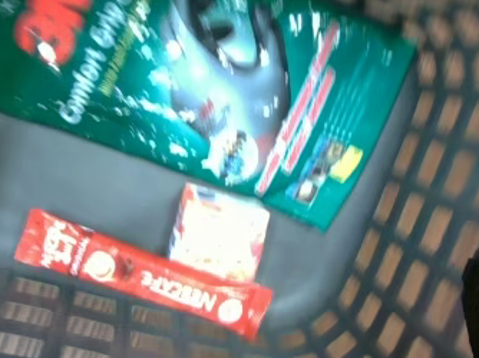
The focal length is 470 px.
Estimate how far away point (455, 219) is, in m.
0.252
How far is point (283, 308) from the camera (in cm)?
32.1
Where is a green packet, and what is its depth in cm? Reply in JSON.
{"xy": [83, 20], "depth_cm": 26.7}
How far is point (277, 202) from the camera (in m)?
0.307
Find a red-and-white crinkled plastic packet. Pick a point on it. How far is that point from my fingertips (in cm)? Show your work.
Where the fingertips would meet: at (222, 277), depth: about 9.5 cm
Red-and-white crinkled plastic packet: at (60, 247), depth: about 28.6 cm
Forward = object depth - fingertip depth = 28.6 - 9.5 = 19.1 cm
Right of the fingertips: about -10.1 cm
Down from the fingertips: about 4.9 cm
Total distance = sqrt(forward^2 + right^2 + down^2) = sqrt(19.1^2 + (-10.1)^2 + 4.9^2) = 22.2 cm
